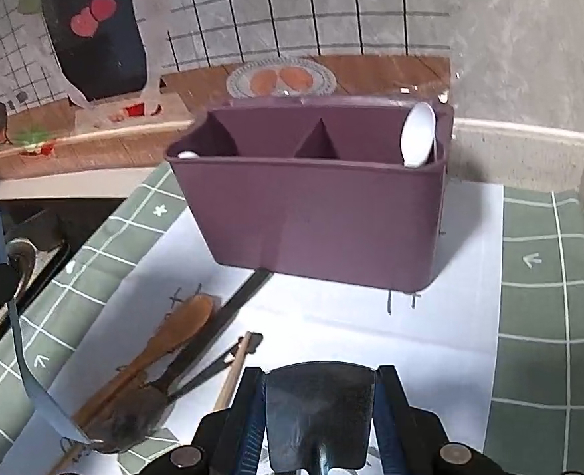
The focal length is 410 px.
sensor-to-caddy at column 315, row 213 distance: 254 millimetres.
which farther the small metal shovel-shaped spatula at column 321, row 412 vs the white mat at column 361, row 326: The white mat.
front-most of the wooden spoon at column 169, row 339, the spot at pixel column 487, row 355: The spot at pixel column 487, row 355.
